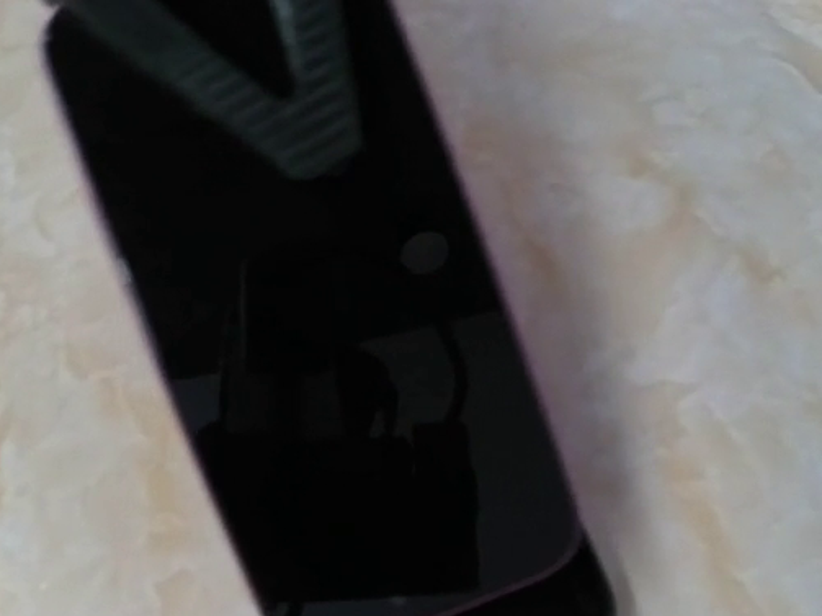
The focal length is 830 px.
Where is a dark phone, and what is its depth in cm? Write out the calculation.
Position in the image: (357, 399)
Endpoints: (156, 351), (476, 231)
Size in the image = sqrt((476 - 156)^2 + (351 - 231)^2) = 342 px
Actual size ≈ 6.7 cm
Distance from the camera = focal length * actual size / size in the image = 830 * 6.7 / 342 = 16.3 cm
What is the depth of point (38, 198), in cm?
27.3
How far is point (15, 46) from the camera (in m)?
0.316
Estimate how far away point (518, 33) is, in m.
0.309
